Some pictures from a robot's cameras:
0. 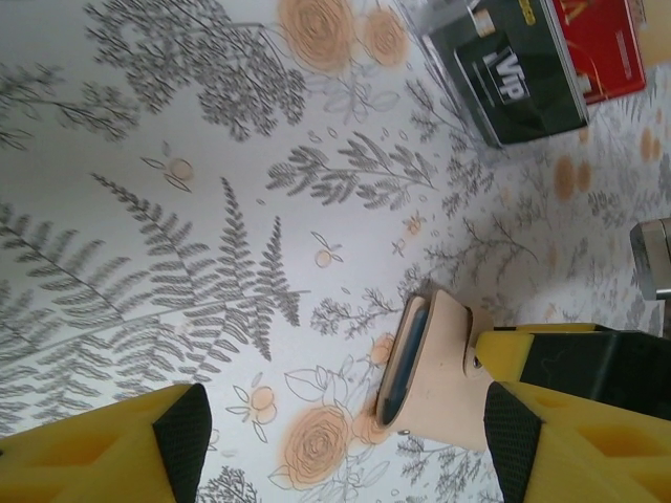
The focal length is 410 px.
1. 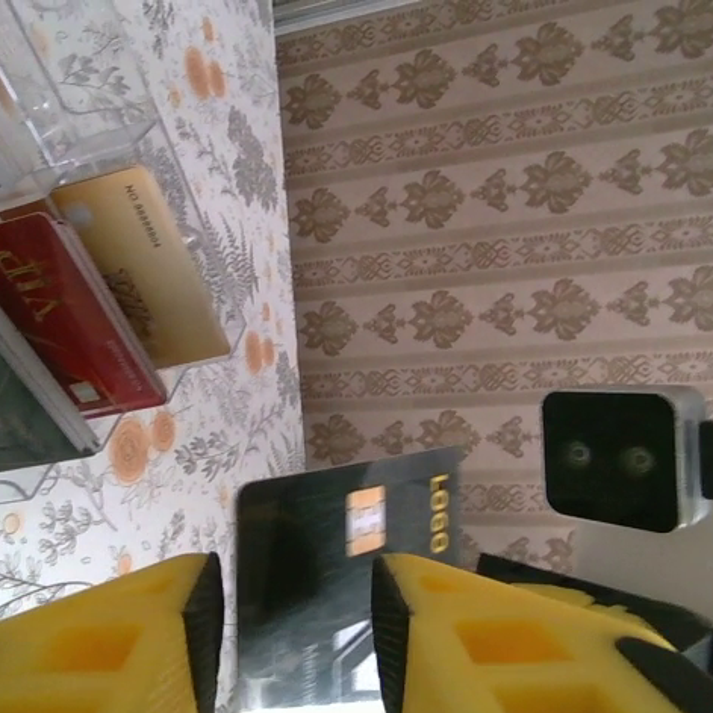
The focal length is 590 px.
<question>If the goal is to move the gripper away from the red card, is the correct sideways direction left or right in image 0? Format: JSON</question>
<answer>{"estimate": "left"}</answer>
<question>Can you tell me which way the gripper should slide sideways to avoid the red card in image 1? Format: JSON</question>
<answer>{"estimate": "right"}</answer>
